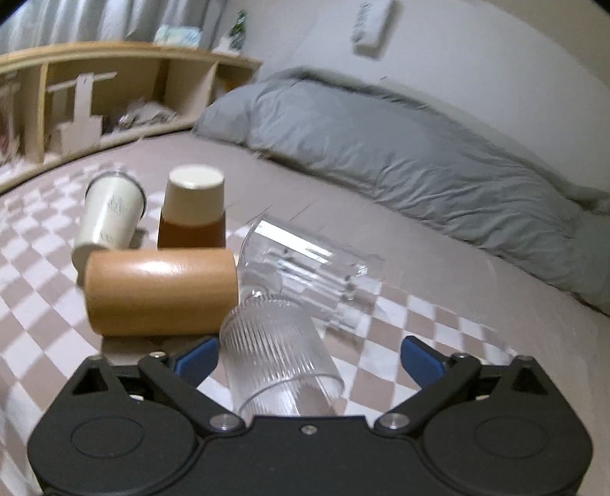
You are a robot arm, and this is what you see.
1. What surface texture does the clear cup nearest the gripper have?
Fine ridges running along its sides
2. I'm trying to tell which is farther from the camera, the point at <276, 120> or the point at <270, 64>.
the point at <270, 64>
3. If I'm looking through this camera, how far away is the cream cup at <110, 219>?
about 9.4 inches
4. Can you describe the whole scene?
Several cups and cup-like containers, some clear and others brown or cream, are grouped on a checkered surface in front of a black gripper with blue pads. Behind them are a low wooden shelf unit and a rumpled grey duvet against a pale wall.
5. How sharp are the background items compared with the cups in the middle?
Slightly softer and blurrier
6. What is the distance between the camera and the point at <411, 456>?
about 1.6 inches
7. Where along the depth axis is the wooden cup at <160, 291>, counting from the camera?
about 7.3 inches
